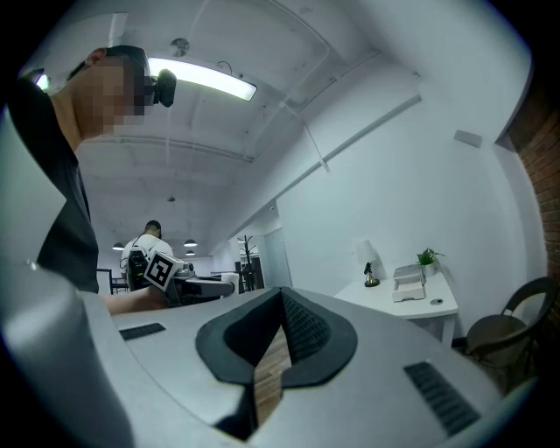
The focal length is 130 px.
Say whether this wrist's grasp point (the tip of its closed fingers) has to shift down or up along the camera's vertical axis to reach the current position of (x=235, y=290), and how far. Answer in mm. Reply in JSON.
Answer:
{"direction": "down", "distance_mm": 95}

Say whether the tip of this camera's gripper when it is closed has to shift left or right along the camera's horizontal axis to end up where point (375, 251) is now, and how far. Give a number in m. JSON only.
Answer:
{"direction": "right", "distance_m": 0.845}

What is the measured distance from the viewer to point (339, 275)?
4.273 feet

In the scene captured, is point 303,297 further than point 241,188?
No

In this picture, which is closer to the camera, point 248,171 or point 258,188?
point 258,188

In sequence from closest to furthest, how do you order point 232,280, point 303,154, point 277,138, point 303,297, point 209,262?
point 303,297 < point 232,280 < point 303,154 < point 277,138 < point 209,262

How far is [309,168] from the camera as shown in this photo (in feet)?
5.123

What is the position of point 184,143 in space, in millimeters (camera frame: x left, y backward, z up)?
(1827, -1923, 1479)

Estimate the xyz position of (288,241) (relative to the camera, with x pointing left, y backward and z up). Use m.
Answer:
(-0.095, -1.956, -0.271)

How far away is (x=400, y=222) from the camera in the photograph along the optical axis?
0.870 m

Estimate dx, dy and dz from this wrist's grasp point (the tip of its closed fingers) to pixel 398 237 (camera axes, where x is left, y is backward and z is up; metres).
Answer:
(-0.966, -0.772, -0.067)

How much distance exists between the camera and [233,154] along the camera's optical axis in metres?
2.579

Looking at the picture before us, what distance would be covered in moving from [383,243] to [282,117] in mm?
2241

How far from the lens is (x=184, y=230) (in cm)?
555.8

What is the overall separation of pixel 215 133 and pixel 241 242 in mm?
4107

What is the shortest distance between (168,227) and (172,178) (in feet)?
11.430

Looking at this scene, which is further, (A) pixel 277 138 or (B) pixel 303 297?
(A) pixel 277 138

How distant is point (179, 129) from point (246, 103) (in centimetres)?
124.1

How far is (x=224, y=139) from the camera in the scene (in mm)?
2198

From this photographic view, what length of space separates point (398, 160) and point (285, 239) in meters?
1.683

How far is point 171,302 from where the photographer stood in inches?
8.12

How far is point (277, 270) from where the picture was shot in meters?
4.731

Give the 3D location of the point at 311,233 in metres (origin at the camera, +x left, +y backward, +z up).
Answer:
(-0.363, -1.624, -0.128)

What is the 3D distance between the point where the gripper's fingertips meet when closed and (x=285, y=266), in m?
4.533

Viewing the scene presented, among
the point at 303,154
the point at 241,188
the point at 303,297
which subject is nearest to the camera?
the point at 303,297

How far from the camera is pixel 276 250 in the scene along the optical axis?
4812mm

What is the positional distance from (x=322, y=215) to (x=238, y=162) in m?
2.544
